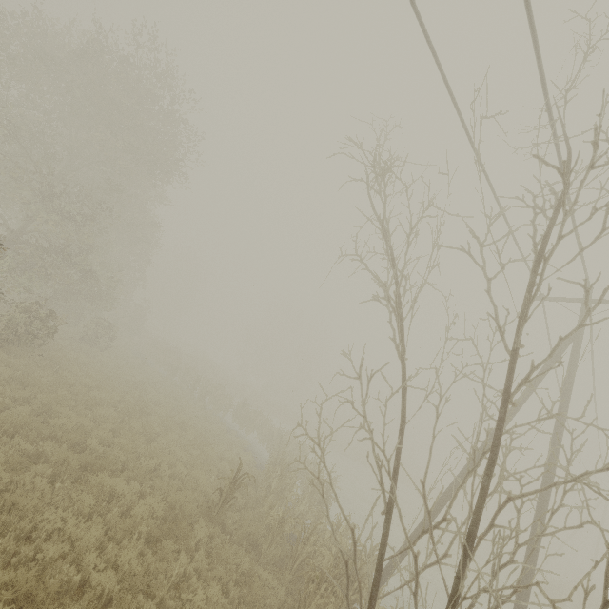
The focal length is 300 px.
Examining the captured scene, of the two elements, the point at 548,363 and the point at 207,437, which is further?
the point at 207,437

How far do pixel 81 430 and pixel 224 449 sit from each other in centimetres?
737

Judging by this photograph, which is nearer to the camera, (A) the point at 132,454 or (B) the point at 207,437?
(A) the point at 132,454

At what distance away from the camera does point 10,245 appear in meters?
18.1

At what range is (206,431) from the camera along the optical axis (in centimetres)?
1700

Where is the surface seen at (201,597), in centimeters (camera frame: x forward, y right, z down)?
(579, -196, 557)

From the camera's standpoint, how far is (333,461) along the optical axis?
31.7m

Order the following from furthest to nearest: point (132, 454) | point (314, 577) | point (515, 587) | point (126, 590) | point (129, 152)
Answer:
point (129, 152)
point (132, 454)
point (314, 577)
point (126, 590)
point (515, 587)

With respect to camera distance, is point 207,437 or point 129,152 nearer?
point 207,437

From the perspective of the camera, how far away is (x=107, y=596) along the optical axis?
17.4 ft

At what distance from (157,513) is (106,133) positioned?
63.1 feet

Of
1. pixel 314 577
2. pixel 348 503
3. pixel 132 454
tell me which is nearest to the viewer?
pixel 314 577

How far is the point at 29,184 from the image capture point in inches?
685

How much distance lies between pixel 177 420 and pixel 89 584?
10.3 m

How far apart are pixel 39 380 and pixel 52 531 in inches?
266

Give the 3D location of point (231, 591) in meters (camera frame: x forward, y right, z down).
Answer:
(6.85, -1.64, 6.45)

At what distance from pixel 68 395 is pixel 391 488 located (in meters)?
12.0

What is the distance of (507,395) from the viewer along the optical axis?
13.8ft

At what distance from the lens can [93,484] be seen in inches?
280

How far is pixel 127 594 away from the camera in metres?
5.12

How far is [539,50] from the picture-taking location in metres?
5.05

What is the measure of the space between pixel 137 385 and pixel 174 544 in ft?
40.1
